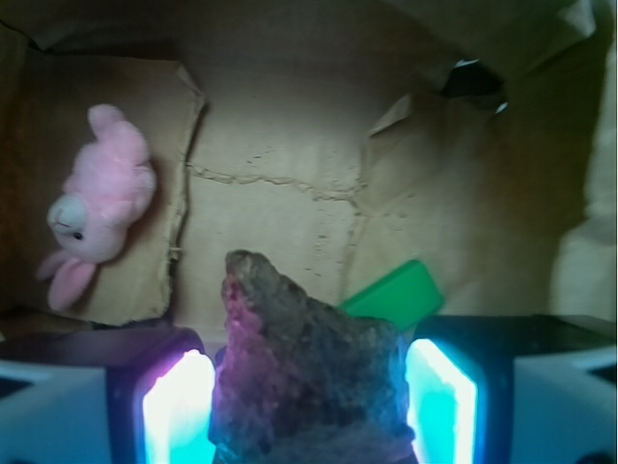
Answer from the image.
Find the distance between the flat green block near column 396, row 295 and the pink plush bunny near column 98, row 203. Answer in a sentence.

The distance separating the flat green block near column 396, row 295 and the pink plush bunny near column 98, row 203 is roughly 7.0 inches.

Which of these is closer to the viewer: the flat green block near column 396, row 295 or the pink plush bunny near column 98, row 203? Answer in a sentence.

Between the pink plush bunny near column 98, row 203 and the flat green block near column 396, row 295, the nearer to the camera turns out to be the pink plush bunny.

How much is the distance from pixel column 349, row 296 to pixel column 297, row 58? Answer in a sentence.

The distance of pixel column 349, row 296 from pixel column 297, row 58 is about 6.0 inches.

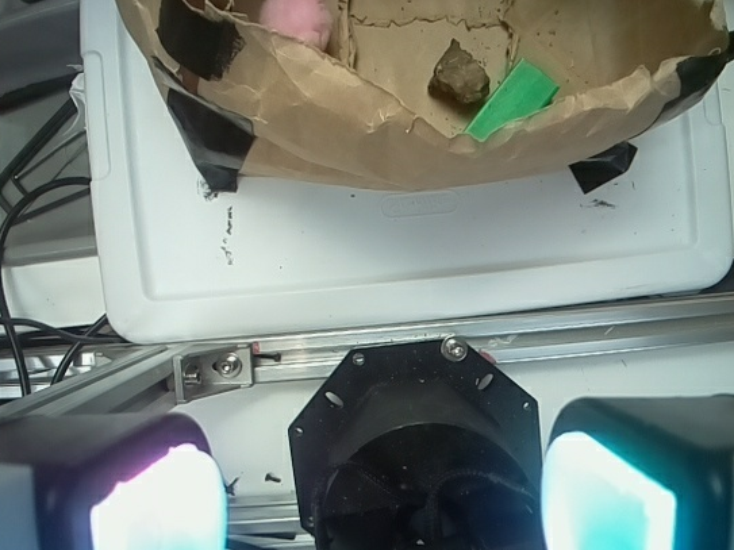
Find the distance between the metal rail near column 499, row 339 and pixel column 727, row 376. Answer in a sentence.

The distance separating the metal rail near column 499, row 339 and pixel column 727, row 376 is roughly 6.2 inches.

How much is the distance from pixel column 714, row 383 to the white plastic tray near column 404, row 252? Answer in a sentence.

The distance of pixel column 714, row 383 from the white plastic tray near column 404, row 252 is about 8.8 inches.

